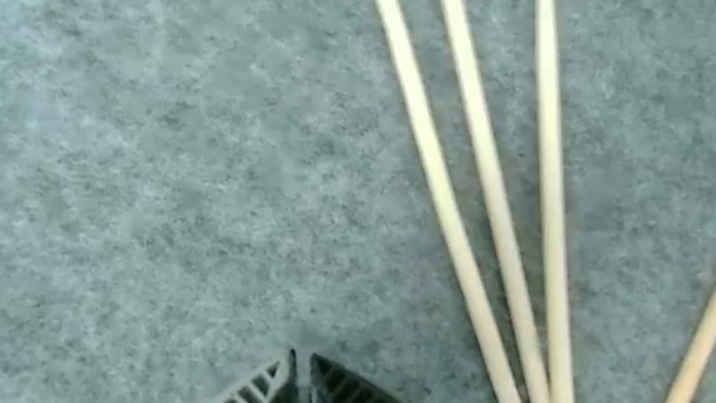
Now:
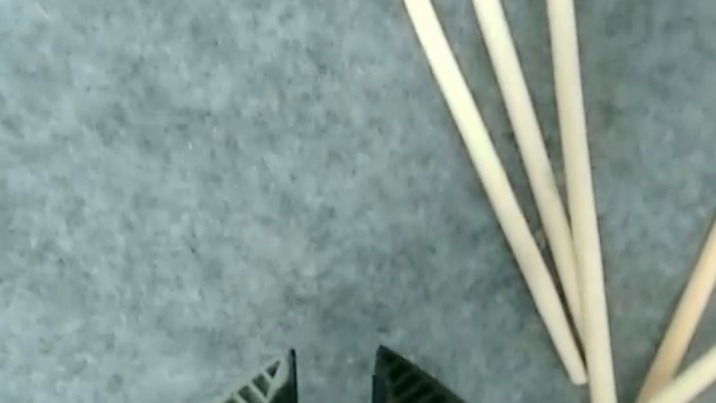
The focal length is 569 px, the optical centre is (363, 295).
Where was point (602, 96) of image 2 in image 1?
[579, 278]
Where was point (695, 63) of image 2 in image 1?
[653, 262]
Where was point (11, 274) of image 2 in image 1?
[34, 363]
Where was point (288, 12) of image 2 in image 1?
[331, 173]
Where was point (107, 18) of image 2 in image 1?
[177, 153]
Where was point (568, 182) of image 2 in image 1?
[550, 343]
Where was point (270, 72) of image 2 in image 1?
[308, 218]
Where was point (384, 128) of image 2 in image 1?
[398, 277]
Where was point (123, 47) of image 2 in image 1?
[185, 179]
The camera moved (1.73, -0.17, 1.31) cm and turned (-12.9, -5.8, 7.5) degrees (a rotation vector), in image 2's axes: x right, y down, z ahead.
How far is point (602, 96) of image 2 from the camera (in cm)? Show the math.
Same point in image 1: (579, 278)
Lens distortion: small
With the camera's turn undone = (579, 278) rotated by (12.9, 5.8, -7.5) degrees = (645, 108)
Parallax in x = 645 − 602 = 43 px
Pixels from centre = 645 − 363 = 282 px
Depth = (focal length × move right − pixels from centre × move ahead) ÷ parallax = (569 × 1.73 − 282 × 1.31) ÷ 43 = (984.37 − 369.42) ÷ 43 = 614.95 ÷ 43 = 14.3 cm
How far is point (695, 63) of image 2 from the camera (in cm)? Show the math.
Same point in image 1: (653, 262)
Lens distortion: small
With the camera's turn undone = (653, 262) rotated by (12.9, 5.8, -7.5) degrees = (730, 77)
Parallax in x = 730 − 695 = 35 px
Pixels from centre = 730 − 363 = 367 px
Depth = (focal length × move right − pixels from centre × move ahead) ÷ parallax = (569 × 1.73 − 367 × 1.31) ÷ 35 = (984.37 − 480.77) ÷ 35 = 503.6 ÷ 35 = 14.4 cm
